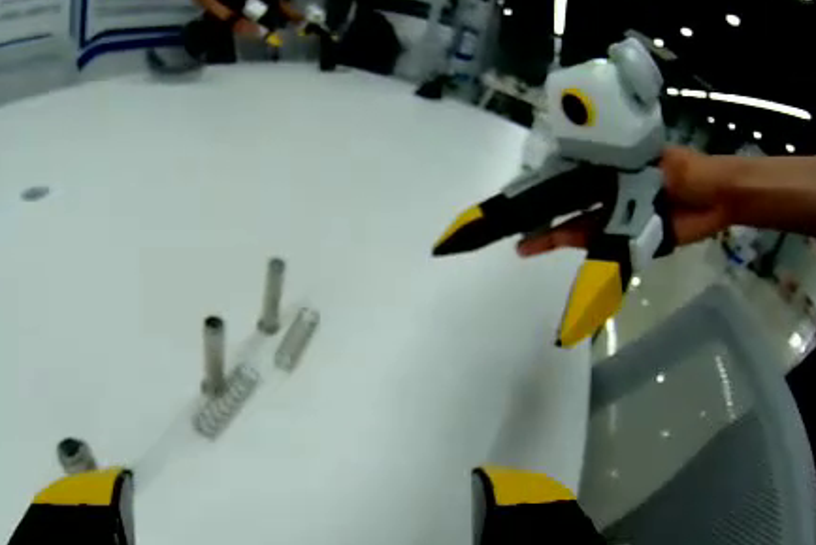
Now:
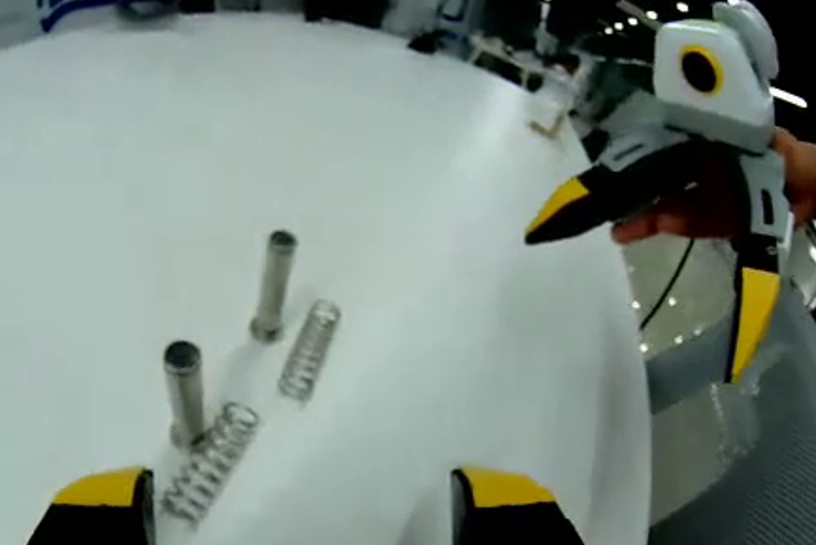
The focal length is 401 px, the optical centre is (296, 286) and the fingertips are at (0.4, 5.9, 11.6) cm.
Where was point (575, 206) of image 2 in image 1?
[471, 227]
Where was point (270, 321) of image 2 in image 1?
[270, 320]
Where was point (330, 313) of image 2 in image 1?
[312, 317]
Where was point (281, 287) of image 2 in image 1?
[276, 297]
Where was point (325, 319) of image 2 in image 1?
[307, 321]
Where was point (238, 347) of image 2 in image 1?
[248, 336]
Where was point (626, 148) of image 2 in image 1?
[525, 178]
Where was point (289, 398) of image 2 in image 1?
[280, 369]
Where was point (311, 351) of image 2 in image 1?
[297, 342]
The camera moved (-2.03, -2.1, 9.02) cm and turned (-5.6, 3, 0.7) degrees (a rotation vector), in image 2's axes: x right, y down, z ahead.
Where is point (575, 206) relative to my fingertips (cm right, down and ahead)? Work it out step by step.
Match in image 1: (471, 227)
Lens distortion: too large to triangulate
Depth by eye: about 17.4 cm
Right of the camera: about 15.0 cm
Down from the camera: about -4.3 cm
Offset = (right, down, depth) - fingertips = (15.0, -4.3, 17.4) - (0.4, 5.9, 11.6) = (14.6, -10.2, 5.8) cm
Between the fingers? no
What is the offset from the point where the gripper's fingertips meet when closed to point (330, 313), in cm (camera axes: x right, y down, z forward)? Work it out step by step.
Match in image 1: (312, 317)
Lens distortion: small
Corrected for the turn = (312, 317) rotated by (5.6, -3, -0.7) degrees = (291, 278)
Shift in x = 291 - 330 = -39 px
Pixels from centre = 291 - 296 = -5 px
Depth = (focal length * move right - pixels from centre * move ahead) / shift = (401 * (-2.03) - (-5) * 9.02) / (-39) = (-814.03 - (-45.1)) / (-39) = -768.93 / (-39) = 19.7 cm
Right of the camera = (x - centre x) * depth / focal length = (330 - 296) * 19.7 / 401 = 1.7 cm
Down from the camera = (y - centre y) * depth / focal length = (313 - 286) * 19.7 / 401 = 1.3 cm
Offset = (right, down, depth) - fingertips = (1.7, 1.3, 19.7) - (0.4, 5.9, 11.6) = (1.3, -4.6, 8.1) cm
Between the fingers? no
